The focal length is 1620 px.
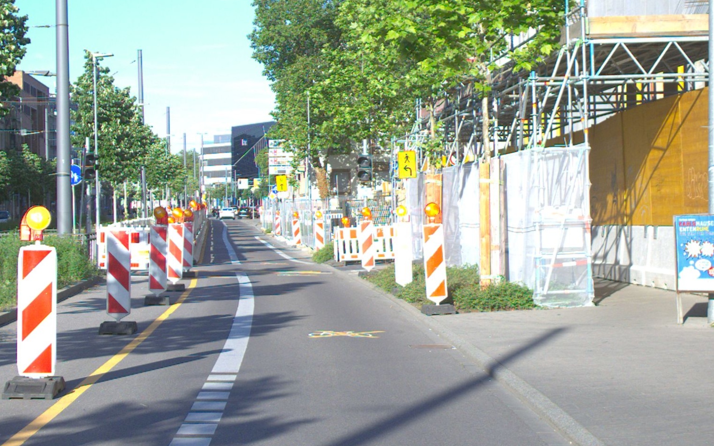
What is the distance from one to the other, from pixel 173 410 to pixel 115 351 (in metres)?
4.82

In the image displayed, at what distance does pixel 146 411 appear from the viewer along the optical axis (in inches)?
474

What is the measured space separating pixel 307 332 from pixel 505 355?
4228 millimetres

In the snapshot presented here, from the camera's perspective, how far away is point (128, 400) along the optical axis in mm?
12690

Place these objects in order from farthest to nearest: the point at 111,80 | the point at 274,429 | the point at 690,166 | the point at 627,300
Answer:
the point at 111,80 → the point at 690,166 → the point at 627,300 → the point at 274,429

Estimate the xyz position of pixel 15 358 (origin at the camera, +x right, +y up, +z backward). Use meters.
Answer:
(-3.37, -1.32, -15.96)

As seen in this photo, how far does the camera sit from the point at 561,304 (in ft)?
75.4

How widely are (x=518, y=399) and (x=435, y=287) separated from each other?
12.8 meters

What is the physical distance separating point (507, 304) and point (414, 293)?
487cm

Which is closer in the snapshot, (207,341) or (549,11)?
(207,341)

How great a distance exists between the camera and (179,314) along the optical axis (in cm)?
2257

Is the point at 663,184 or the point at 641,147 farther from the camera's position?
the point at 641,147

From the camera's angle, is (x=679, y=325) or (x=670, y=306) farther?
(x=670, y=306)

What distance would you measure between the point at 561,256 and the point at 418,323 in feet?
8.80

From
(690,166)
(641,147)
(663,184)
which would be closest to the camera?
(690,166)

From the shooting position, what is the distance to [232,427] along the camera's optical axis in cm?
1122

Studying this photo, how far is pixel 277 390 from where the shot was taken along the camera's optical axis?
13.5m

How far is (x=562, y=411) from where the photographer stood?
1183cm

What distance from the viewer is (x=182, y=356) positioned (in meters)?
16.4

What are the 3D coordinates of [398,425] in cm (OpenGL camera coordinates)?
(29, -141, -1136)

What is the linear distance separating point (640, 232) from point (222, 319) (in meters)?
9.94

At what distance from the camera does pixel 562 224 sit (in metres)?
23.1

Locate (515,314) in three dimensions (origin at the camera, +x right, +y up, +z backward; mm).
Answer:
(2124, -1220, -21845)
